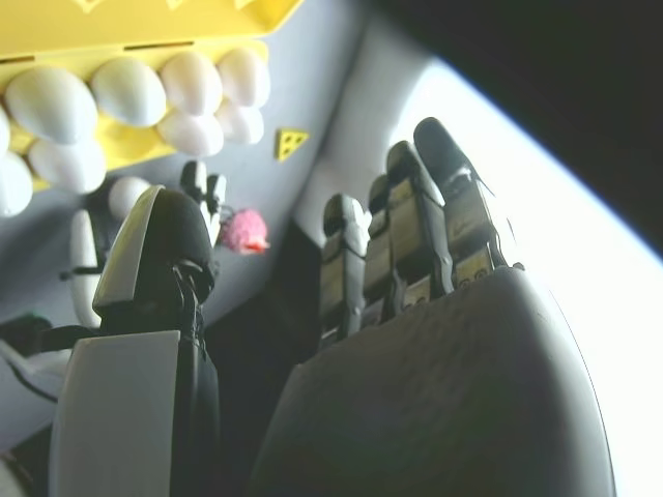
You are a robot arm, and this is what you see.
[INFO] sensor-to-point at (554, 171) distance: 14 inches.
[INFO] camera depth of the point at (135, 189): 11 inches.
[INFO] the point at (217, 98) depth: 9 inches.
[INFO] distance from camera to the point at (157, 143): 11 inches.
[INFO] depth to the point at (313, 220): 24 inches.
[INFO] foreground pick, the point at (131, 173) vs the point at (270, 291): The point at (131, 173).
